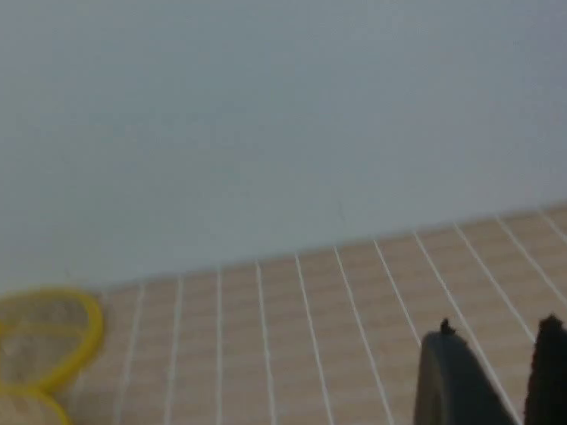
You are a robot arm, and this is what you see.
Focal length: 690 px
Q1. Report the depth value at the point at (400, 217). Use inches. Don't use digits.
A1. thirty-three inches

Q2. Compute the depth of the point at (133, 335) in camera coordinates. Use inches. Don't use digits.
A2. twenty-nine inches

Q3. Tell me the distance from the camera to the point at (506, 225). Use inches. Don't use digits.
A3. thirty-two inches

